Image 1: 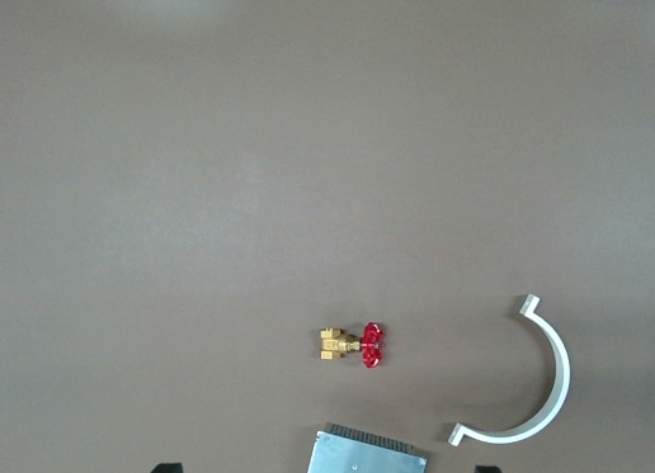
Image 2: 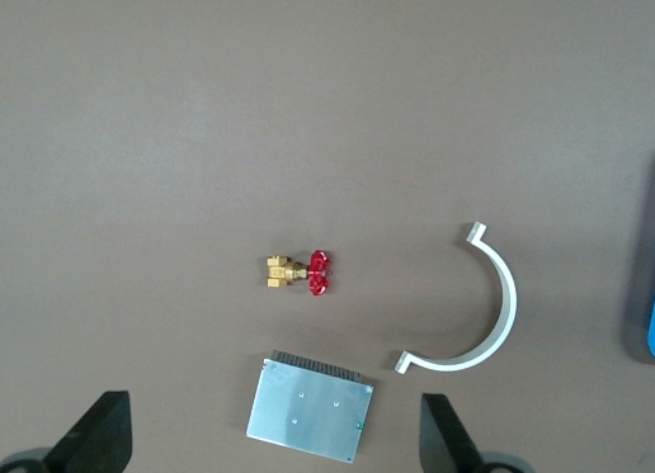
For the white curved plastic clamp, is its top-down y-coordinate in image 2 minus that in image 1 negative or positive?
Negative.
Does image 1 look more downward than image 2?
No.
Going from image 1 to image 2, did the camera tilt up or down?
Down.
